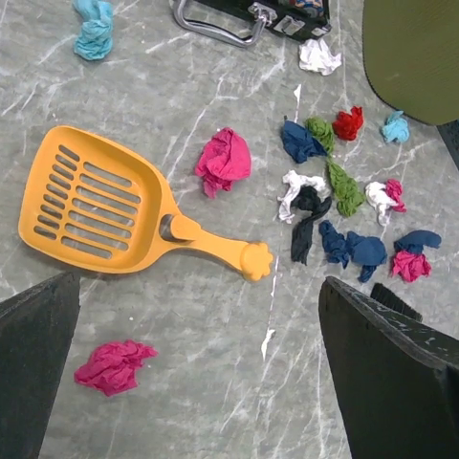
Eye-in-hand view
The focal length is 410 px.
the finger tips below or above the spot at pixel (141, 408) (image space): above
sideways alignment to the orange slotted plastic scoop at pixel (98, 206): left by 9 cm
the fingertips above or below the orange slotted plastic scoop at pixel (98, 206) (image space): below
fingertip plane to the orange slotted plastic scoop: 16 cm
